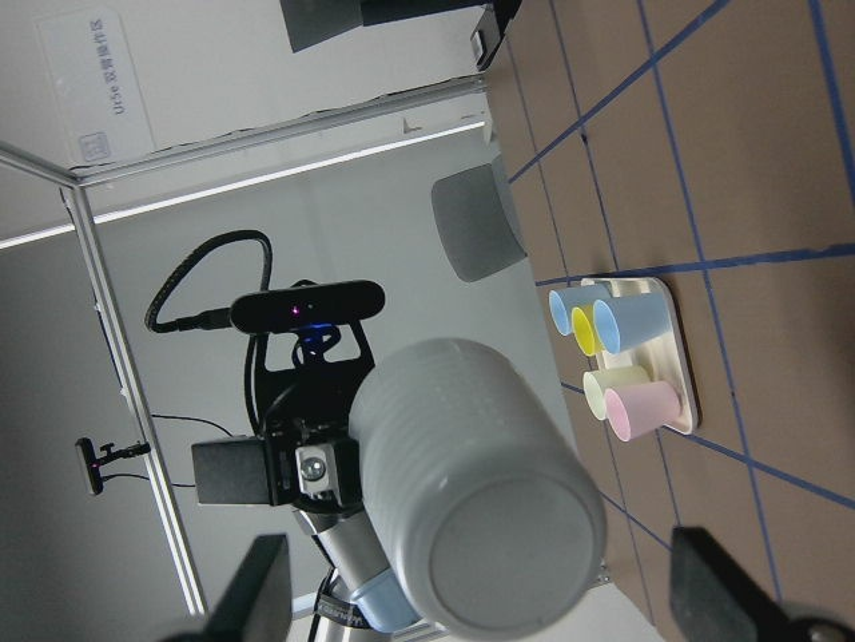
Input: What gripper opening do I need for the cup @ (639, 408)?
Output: 7 cm.
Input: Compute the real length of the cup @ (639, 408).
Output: 10 cm.
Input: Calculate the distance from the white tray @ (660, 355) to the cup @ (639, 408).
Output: 9 cm.
